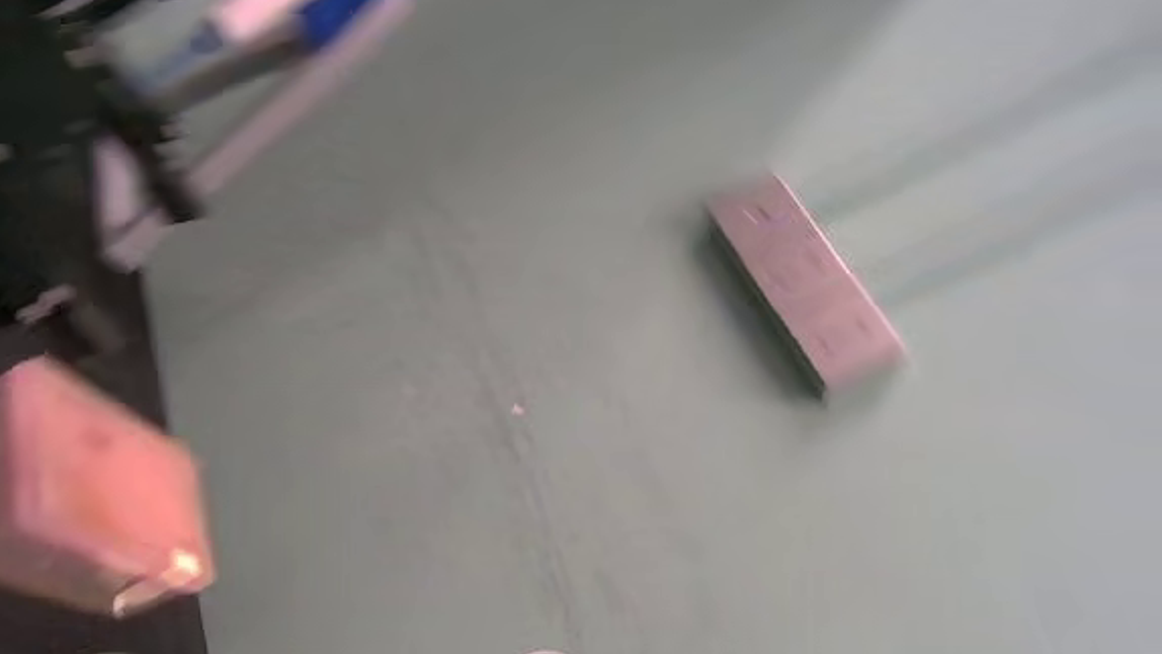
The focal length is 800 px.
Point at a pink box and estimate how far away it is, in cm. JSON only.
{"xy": [65, 501], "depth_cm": 33.2}
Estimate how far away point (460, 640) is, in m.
0.81
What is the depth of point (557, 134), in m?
1.01
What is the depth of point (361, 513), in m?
0.89
